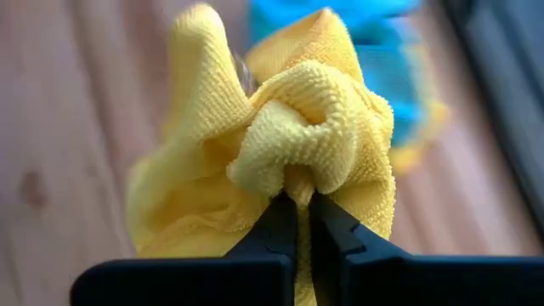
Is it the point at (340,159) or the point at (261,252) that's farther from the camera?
The point at (340,159)
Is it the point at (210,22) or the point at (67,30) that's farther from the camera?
The point at (67,30)
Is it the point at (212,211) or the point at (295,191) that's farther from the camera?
The point at (212,211)
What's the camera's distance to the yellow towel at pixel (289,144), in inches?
3.5 inches
